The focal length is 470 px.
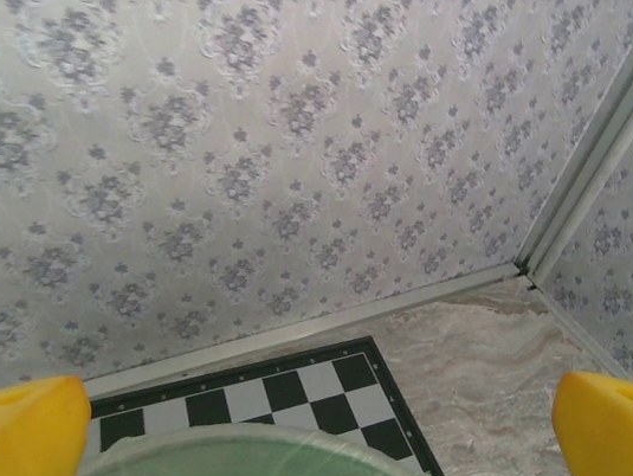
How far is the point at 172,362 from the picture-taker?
55.6 centimetres

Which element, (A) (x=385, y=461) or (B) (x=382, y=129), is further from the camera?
(B) (x=382, y=129)

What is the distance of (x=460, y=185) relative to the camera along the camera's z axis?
0.58m

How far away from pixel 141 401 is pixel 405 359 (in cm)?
30.9

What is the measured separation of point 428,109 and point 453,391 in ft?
1.07

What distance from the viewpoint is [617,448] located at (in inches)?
2.98

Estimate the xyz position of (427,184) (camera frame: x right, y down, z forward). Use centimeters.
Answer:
(13.2, -6.4, 55.1)

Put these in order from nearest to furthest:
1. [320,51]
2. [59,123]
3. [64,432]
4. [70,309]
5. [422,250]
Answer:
[64,432] < [59,123] < [320,51] < [70,309] < [422,250]

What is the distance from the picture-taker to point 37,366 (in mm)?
482

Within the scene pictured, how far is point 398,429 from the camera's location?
46.9 cm

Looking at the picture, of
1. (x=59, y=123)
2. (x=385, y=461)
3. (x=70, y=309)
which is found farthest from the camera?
(x=70, y=309)

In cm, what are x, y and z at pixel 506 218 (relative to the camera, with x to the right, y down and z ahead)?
(27.6, -2.8, 67.4)

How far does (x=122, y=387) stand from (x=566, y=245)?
651 mm

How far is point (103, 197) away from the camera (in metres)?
0.39

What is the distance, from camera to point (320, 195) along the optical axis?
490 millimetres

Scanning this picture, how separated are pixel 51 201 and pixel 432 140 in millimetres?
374

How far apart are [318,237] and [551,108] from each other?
12.65 inches

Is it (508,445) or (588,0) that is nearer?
(588,0)

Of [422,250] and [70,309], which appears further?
[422,250]

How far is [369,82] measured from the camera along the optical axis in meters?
0.42

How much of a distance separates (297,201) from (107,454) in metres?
0.33

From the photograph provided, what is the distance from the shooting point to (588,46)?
1.663ft

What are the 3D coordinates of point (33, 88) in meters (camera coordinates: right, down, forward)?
(-0.194, -0.102, 0.310)
